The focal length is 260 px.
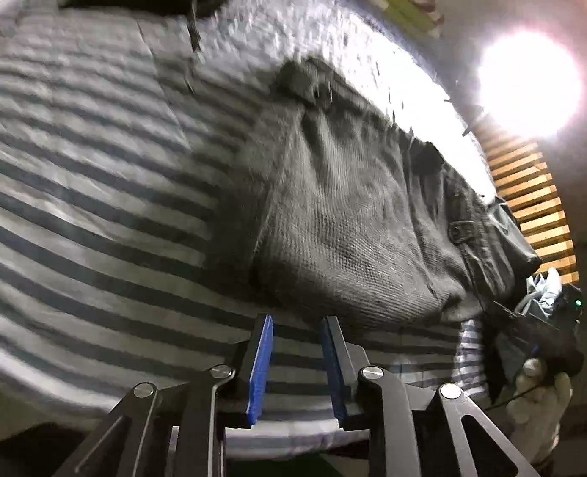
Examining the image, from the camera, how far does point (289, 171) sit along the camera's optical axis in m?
0.19

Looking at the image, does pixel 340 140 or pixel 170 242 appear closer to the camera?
pixel 170 242

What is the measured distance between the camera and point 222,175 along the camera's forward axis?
0.19 m

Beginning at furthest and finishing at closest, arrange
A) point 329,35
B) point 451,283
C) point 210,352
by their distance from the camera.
point 329,35 > point 451,283 > point 210,352

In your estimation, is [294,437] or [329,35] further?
[329,35]

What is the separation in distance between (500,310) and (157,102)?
44.9 centimetres

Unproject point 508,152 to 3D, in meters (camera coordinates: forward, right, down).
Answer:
(0.729, 0.838, -0.357)

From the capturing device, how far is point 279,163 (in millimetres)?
184

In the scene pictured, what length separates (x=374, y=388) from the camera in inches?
2.56

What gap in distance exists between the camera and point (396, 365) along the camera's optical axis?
23.0 centimetres

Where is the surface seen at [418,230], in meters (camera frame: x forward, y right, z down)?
(0.280, 0.144, -0.011)

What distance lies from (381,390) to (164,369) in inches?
5.07

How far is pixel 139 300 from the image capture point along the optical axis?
134mm

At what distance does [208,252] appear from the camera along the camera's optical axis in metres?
0.17

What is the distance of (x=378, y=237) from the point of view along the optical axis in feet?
0.72

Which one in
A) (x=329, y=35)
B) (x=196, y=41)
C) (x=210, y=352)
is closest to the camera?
(x=210, y=352)

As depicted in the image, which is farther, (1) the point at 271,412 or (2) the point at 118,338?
(1) the point at 271,412

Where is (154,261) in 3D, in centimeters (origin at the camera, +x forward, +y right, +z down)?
(14.6, -8.6, 1.3)

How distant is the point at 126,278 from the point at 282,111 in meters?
0.18

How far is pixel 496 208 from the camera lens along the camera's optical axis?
47.0 cm

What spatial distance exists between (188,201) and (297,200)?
2.94 inches

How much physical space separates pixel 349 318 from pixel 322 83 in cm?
23.2

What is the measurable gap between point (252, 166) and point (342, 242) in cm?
8.4
